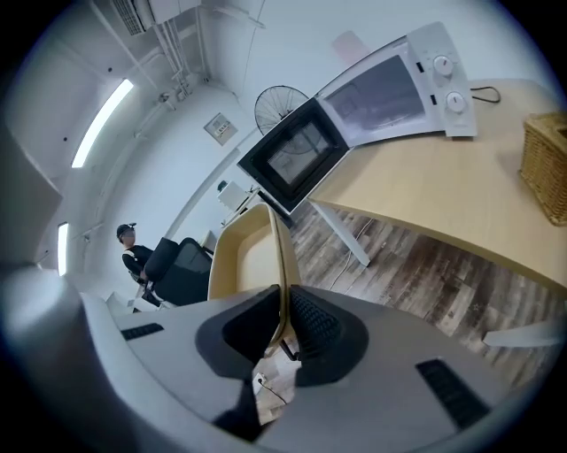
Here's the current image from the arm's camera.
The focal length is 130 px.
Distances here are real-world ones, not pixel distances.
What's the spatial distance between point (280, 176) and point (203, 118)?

approximately 339.1 centimeters

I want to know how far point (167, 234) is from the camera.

approximately 257.9 centimeters

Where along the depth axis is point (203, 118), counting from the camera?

approximately 225.4 centimeters

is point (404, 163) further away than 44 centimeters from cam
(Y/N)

N

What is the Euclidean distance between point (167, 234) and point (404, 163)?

approximately 387.4 centimeters

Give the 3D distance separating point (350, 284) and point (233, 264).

approximately 98.3 centimeters

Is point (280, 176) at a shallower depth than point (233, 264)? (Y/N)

N

